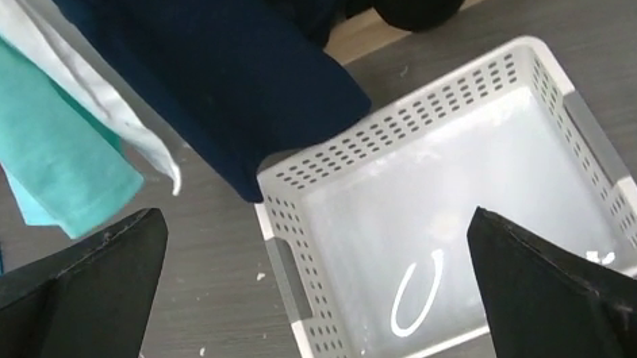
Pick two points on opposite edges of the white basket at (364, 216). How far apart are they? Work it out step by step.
Physical size ~ 29.8 cm
Edges: (275, 275), (608, 144)
Size in pixels = sqrt((608 - 275)**2 + (275 - 144)**2) = 358 px
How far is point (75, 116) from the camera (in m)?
0.309
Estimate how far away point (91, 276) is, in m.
0.104
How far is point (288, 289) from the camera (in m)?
0.474
